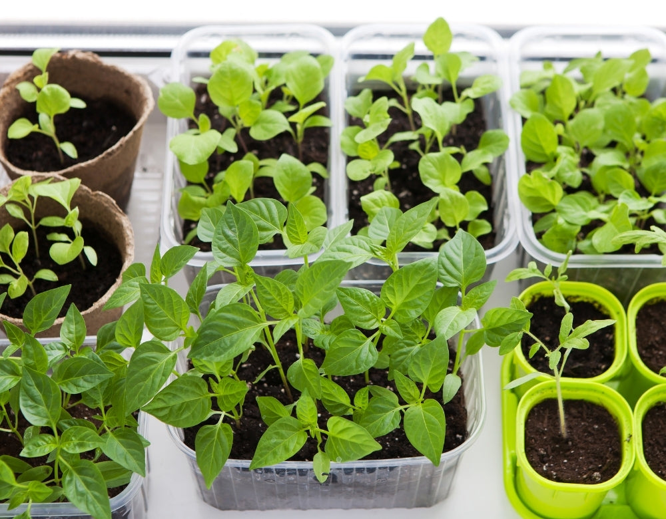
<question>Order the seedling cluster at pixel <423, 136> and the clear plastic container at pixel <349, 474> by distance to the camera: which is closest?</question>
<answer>clear plastic container</answer>
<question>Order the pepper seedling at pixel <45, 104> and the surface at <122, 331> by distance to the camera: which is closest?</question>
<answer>surface at <122, 331></answer>
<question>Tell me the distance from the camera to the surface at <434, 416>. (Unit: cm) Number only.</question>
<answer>54.7</answer>
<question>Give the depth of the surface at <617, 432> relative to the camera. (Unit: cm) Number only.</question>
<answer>61.9</answer>
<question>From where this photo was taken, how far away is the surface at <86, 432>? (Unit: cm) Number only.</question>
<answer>54.2</answer>
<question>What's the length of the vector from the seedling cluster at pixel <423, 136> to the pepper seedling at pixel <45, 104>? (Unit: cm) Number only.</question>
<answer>23.2</answer>
